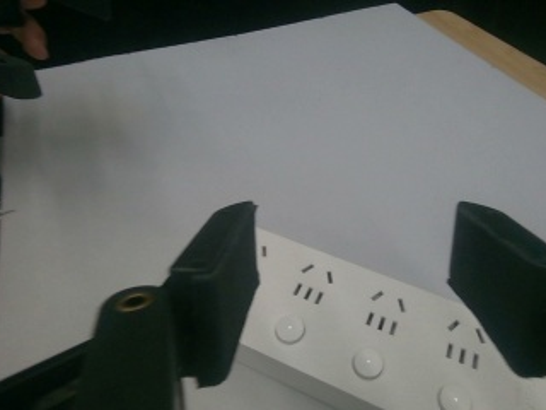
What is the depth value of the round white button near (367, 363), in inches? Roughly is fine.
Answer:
about 7 in
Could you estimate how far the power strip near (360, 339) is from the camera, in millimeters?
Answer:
about 190 mm
